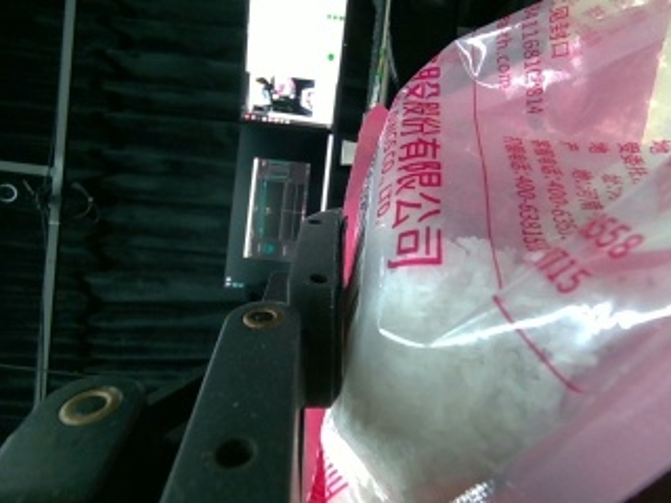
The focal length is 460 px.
<question>Tell me how far it is between the surface at (193,166) and the surface at (120,273).
1. 10 cm 2. 68 cm 3. 36 cm 4. 19 cm</question>
<answer>2</answer>
<question>distance camera the surface at (137,170)
1. 236 cm 2. 405 cm</question>
<answer>1</answer>
<question>From where the camera is, is the surface at (298,179) the more distant one compared to the surface at (15,181)?
1. Yes 2. No</question>
<answer>2</answer>
<question>From where this photo was taken, how far away is the surface at (250,265)?
1. 112 cm 2. 194 cm 3. 339 cm</question>
<answer>2</answer>
<question>What's the depth of the surface at (166,348) in this frame?
1. 241 cm 2. 124 cm</question>
<answer>1</answer>
<question>What's the distance between the surface at (137,170) and the surface at (298,179)?
1. 97 cm 2. 58 cm</question>
<answer>1</answer>
<question>How far does the surface at (120,273) lie from the point of view of this shot?
1. 139 cm 2. 240 cm</question>
<answer>2</answer>
<question>Can you tell how far the surface at (193,166) is from the camera?
1. 409 cm 2. 133 cm 3. 233 cm 4. 718 cm</question>
<answer>3</answer>
